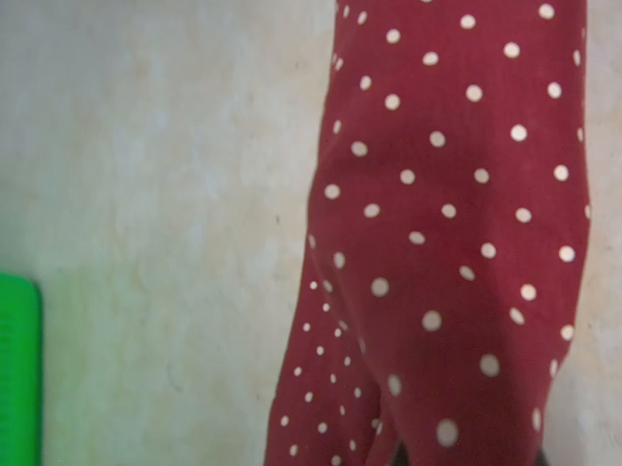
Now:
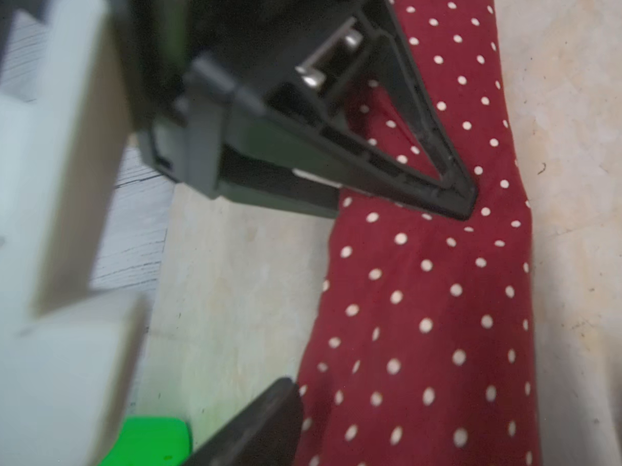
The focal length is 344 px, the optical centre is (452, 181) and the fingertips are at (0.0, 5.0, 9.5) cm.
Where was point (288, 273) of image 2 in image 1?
[198, 123]
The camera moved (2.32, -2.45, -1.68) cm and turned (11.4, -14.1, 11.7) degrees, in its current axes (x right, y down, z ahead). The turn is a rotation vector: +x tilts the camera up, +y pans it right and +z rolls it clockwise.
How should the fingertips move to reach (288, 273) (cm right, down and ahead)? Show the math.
Match in image 1: (198, 123)
Lens distortion: small, but non-square pixels can throw off triangulation
Depth by eye ≈ 24.0 cm
Right of the camera ≈ -11.5 cm
Down from the camera ≈ 6.0 cm
From the fingertips = (right, down, depth) − fingertips = (-11.5, 6.0, 24.0) − (0.0, 5.0, 9.5) = (-11.5, 1.0, 14.5) cm
Would the fingertips close on that exact spot? no
